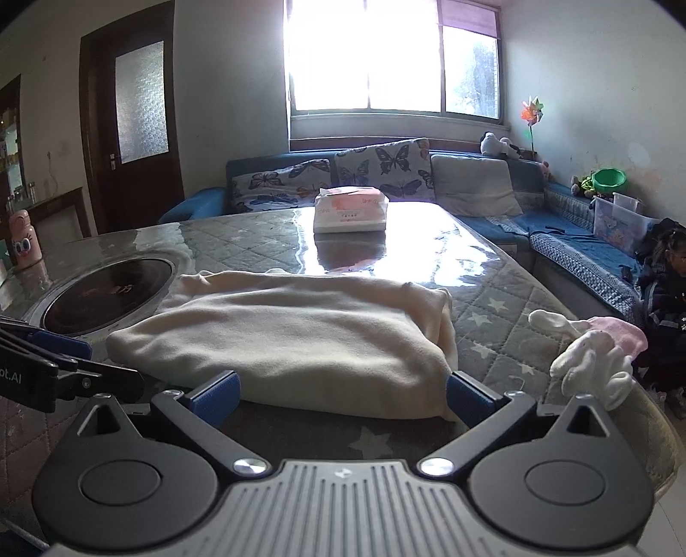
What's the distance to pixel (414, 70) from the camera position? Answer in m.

~2.312 metres

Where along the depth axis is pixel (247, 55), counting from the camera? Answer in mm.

~1575 millimetres

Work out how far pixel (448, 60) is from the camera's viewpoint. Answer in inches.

~89.1 inches

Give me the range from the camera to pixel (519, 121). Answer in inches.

~89.9 inches

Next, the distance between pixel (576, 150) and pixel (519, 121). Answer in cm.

~80.7 centimetres

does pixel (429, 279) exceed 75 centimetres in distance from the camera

no

